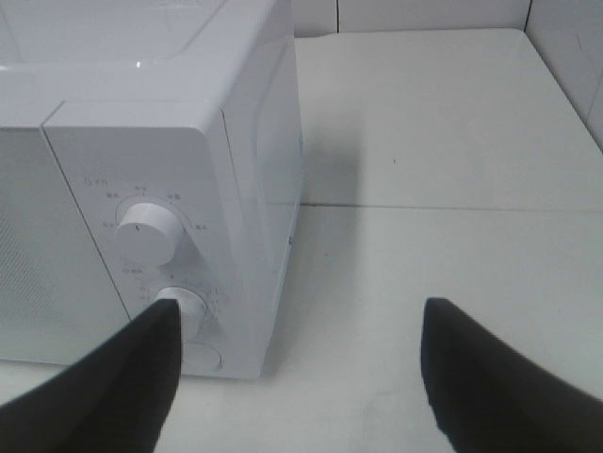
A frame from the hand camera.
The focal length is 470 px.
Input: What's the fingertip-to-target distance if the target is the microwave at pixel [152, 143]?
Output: 7.0 in.
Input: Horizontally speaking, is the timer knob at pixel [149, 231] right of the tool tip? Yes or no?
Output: no
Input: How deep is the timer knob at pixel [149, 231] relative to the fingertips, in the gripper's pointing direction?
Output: Estimated 6.2 in.
